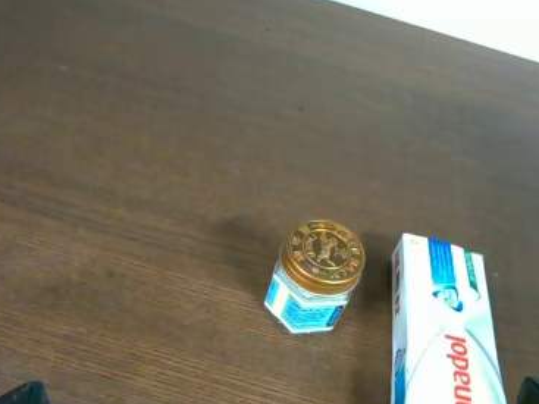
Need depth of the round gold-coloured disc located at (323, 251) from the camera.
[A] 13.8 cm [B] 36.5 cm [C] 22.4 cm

C

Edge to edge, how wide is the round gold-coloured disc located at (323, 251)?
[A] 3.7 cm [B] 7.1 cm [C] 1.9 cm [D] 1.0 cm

A

